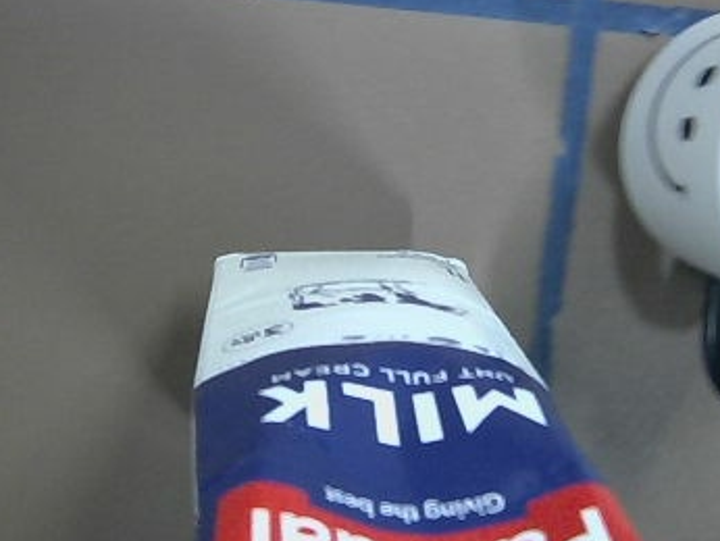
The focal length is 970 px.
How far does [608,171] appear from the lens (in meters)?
0.325

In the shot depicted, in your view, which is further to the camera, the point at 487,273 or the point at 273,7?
the point at 487,273

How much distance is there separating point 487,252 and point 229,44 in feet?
0.359

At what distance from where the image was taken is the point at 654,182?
0.292 meters

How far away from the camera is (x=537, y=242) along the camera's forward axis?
327mm

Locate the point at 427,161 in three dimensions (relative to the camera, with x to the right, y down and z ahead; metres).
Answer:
(0.022, -0.036, 0.318)

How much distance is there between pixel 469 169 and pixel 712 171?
3.58 inches

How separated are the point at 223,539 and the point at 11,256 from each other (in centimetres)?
19.2

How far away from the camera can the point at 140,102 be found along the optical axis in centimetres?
30.6

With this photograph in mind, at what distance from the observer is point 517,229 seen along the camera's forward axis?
12.81 inches

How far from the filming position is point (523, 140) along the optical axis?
32.0 centimetres

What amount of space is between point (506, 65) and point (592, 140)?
38mm

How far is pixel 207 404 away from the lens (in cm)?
18.6

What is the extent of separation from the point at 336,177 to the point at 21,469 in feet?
0.462

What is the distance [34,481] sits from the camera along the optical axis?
32.4 centimetres

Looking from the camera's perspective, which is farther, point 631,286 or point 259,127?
point 631,286

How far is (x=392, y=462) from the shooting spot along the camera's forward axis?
16.4cm

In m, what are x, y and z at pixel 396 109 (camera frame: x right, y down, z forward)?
(0.012, -0.053, 0.314)

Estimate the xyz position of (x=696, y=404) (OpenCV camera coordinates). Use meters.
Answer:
(0.116, 0.046, 0.341)

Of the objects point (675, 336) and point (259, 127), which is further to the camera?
point (675, 336)

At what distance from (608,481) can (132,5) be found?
0.744ft
